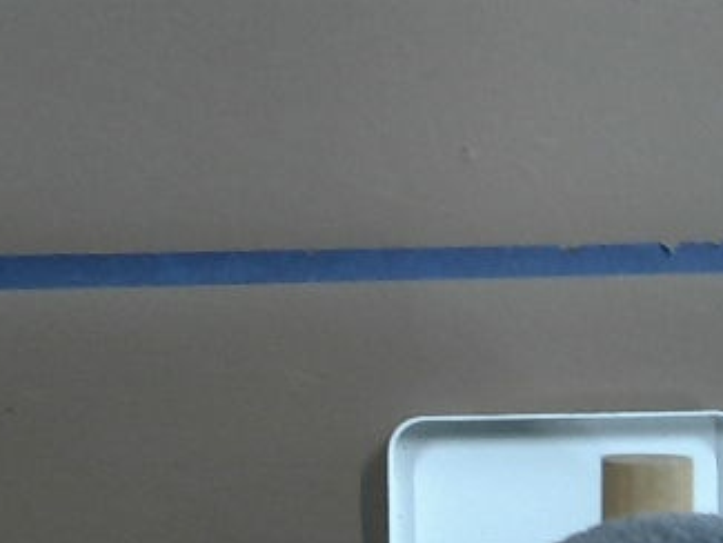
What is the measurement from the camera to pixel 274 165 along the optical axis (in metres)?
0.307

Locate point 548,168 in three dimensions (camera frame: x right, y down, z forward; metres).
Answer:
(0.056, -0.031, 0.310)

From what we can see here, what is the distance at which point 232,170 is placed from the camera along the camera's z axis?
0.307m

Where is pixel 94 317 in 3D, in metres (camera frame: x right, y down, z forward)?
(-0.076, 0.013, 0.300)

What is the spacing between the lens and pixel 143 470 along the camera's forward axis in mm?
295

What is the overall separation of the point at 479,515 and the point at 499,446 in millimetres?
21

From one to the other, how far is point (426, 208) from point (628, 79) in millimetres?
74

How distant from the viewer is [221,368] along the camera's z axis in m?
0.300

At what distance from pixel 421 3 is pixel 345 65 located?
3.0cm

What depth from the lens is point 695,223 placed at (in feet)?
1.017

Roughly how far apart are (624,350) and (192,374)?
0.127 m

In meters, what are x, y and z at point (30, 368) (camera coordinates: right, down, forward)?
(-0.093, 0.028, 0.297)

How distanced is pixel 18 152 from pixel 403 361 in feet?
0.410

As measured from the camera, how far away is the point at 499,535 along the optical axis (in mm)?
296

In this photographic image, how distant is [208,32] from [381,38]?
5.1cm

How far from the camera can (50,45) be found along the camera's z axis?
30.9cm

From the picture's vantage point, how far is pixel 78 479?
29.4 cm

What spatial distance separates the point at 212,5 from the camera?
12.29 inches
